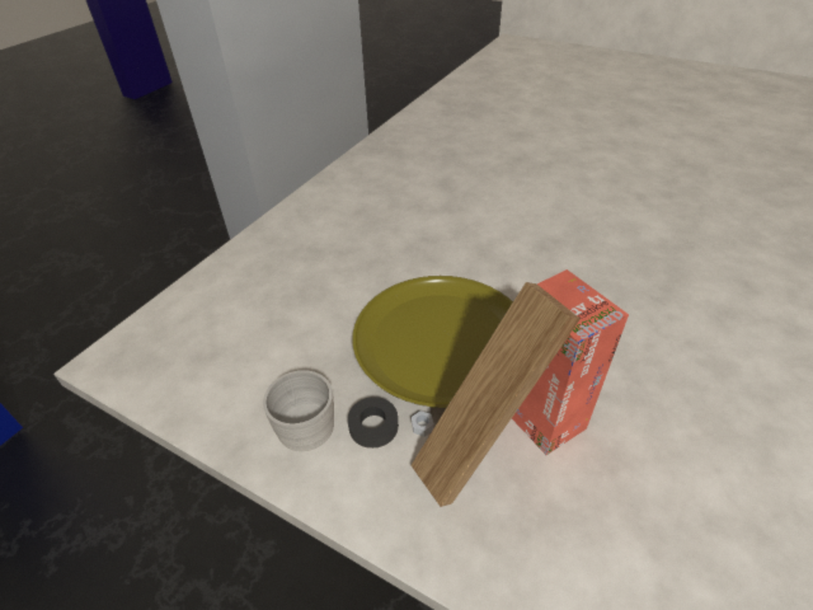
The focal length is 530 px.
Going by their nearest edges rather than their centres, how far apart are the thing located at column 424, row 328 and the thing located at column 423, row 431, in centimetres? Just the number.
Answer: 0.7
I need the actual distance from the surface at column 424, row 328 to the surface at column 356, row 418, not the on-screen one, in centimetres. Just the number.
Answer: 18.8
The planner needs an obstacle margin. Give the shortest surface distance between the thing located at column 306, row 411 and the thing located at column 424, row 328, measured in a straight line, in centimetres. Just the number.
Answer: 5.9
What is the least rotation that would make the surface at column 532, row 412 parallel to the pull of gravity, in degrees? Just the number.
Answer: 0
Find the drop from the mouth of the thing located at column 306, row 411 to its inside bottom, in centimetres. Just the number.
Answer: 5.6
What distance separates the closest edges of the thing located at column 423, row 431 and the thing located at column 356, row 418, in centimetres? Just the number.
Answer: 1.6
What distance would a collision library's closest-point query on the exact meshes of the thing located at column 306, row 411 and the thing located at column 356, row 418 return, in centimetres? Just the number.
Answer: 1.6
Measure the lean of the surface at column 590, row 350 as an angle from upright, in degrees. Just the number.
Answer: 0
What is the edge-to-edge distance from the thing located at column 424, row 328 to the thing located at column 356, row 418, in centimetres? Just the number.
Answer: 0.9
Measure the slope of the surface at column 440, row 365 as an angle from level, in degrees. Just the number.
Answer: 0
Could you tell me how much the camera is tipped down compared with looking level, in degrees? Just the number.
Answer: 43
